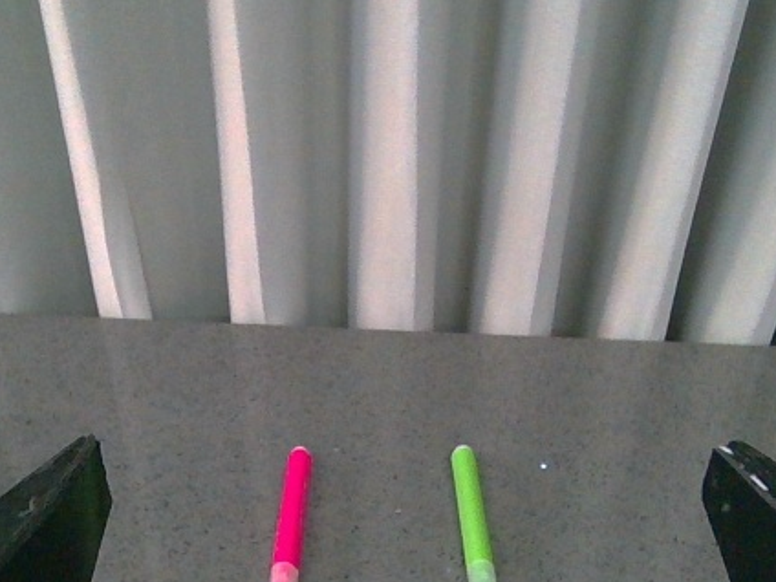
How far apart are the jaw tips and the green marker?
Roughly 35.8 cm

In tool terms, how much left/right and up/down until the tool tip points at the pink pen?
Left: 3.5 cm; down: 26.2 cm

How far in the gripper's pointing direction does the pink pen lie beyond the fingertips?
Roughly 22.8 cm

